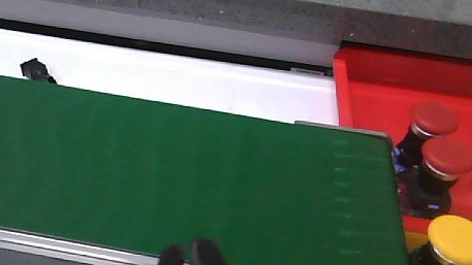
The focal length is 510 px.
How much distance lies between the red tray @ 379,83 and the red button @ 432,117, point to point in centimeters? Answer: Around 15.8 centimeters, point to point.
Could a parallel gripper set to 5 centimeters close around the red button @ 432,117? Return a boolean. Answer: true
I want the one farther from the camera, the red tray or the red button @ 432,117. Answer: The red tray.
